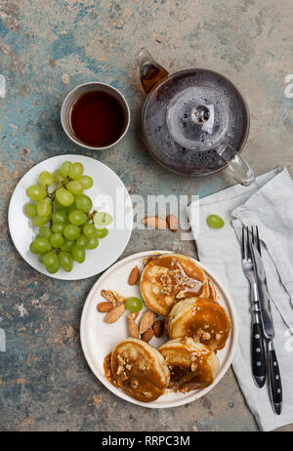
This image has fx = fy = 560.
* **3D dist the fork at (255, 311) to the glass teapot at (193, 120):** 26 centimetres
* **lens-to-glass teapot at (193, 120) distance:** 64 centimetres
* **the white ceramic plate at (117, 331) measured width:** 20 centimetres
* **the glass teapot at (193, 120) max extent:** 20 centimetres
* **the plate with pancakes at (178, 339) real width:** 19 centimetres
